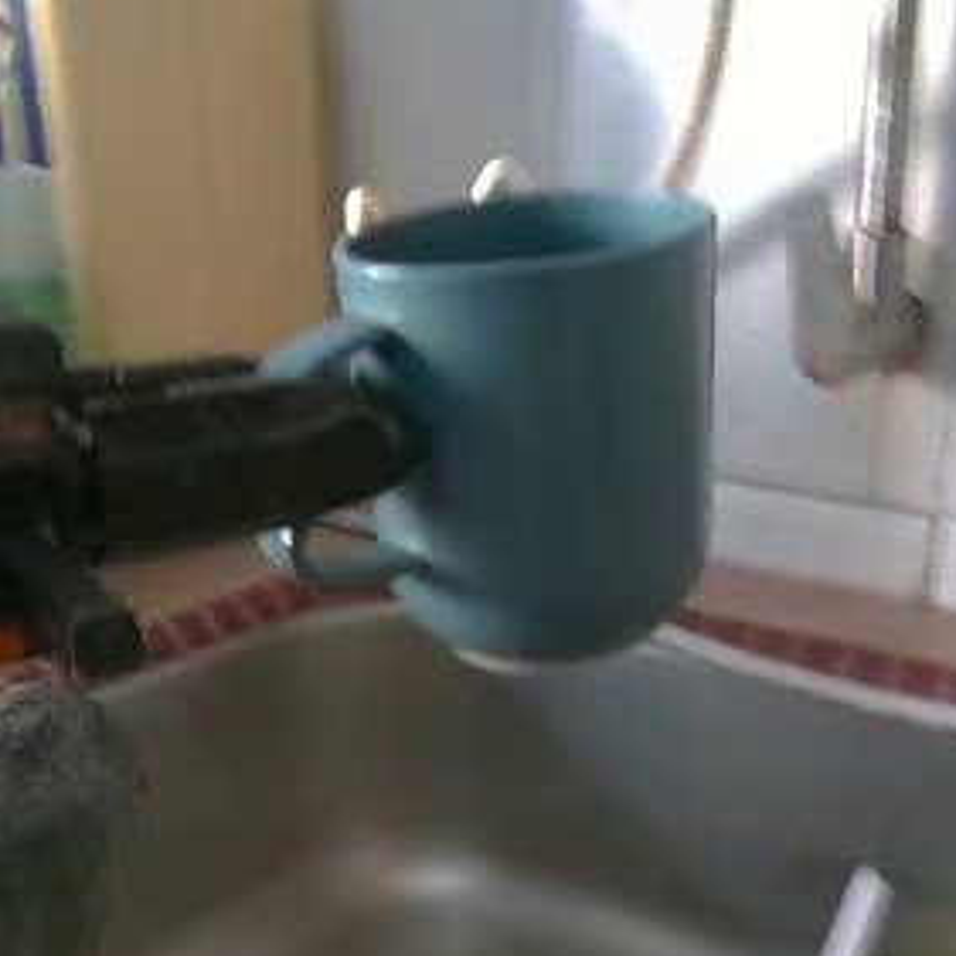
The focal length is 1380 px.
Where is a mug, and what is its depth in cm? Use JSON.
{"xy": [529, 328], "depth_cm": 26.3}
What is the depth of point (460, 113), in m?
0.624
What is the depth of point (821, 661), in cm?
51.0
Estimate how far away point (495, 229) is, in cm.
31.6
